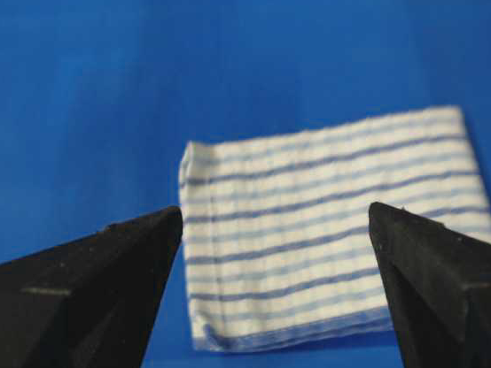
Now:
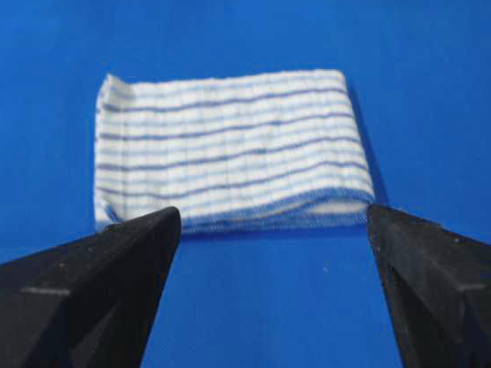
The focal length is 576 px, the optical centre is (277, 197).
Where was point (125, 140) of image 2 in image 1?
[214, 221]
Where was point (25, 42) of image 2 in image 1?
[93, 91]
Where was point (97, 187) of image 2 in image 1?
[190, 293]
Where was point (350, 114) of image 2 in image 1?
[474, 171]
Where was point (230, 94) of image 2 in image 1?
[327, 150]
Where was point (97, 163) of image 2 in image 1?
[188, 257]
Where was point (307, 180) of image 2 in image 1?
hidden
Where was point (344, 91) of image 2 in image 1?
[463, 137]
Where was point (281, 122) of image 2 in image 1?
[390, 186]
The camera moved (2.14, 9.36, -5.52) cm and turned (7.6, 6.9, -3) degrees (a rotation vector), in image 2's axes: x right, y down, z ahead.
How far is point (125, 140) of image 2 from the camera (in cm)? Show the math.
In image 1: (214, 221)
Lens distortion: small
Without the rotation = (214, 221) rotated by (-7.6, -6.9, 3) degrees = (138, 294)
Disparity in y = 294 - 140 = 154 px
Pixels from centre = 294 - 197 = 97 px
Depth = (focal length * move down - pixels from centre * move ahead) / disparity = (576 * 9.36 - 97 * (-5.52)) / 154 = (5391.36 - (-535.44)) / 154 = 5926.8 / 154 = 38.5 cm
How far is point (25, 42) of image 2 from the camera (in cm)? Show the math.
In image 1: (93, 91)
Lens distortion: small
Without the rotation = (93, 91) rotated by (-7.6, -6.9, 3) degrees = (21, 154)
Disparity in y = 154 - 42 = 112 px
Pixels from centre = 154 - 197 = -43 px
Depth = (focal length * move down - pixels from centre * move ahead) / disparity = (576 * 9.36 - (-43) * (-5.52)) / 112 = (5391.36 - 237.36) / 112 = 5154 / 112 = 46.0 cm
